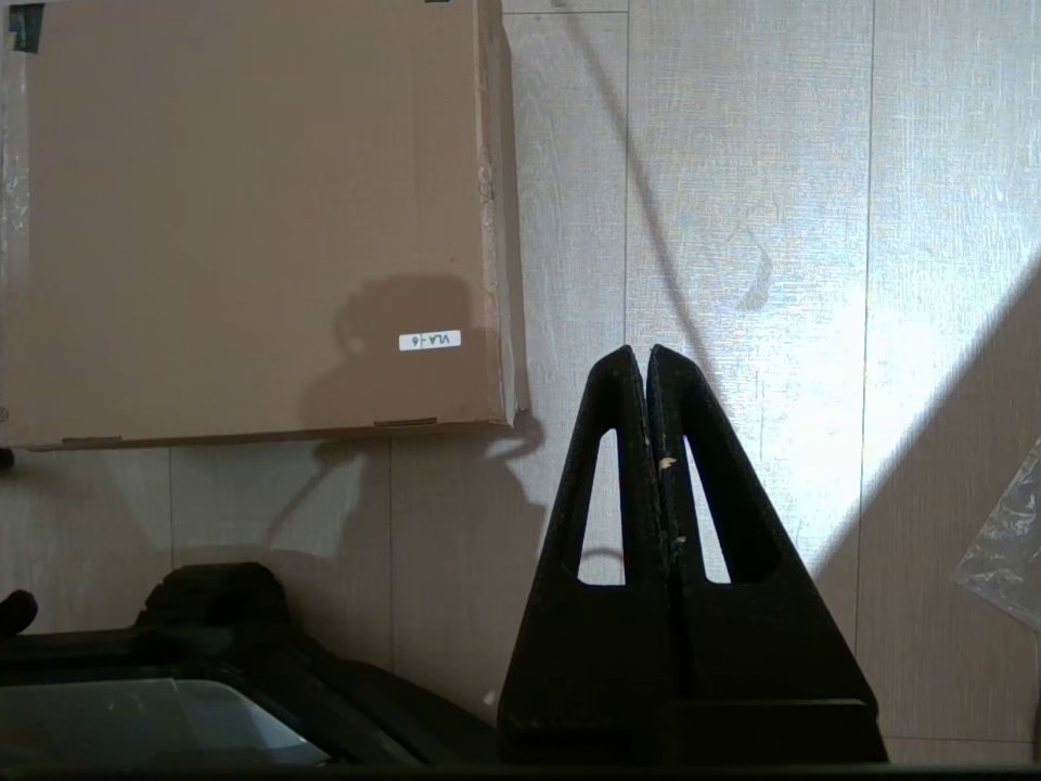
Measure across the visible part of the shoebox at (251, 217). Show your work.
True size ≈ 34.2 cm
Edge pixels: (21, 226), (500, 209)
Apparent size = √((500 - 21)² + (226 - 209)²) = 479 px
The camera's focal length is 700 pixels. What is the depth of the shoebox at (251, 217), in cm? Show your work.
Depth = focal length × true size / apparent size = 700 × 34.2 / 479 = 50.0 cm
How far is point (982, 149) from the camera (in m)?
0.66
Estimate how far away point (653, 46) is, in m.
0.66
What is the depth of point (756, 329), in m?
0.66
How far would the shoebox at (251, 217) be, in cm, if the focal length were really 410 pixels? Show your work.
Depth = focal length × true size / apparent size = 410 × 34.2 / 479 = 29.3 cm
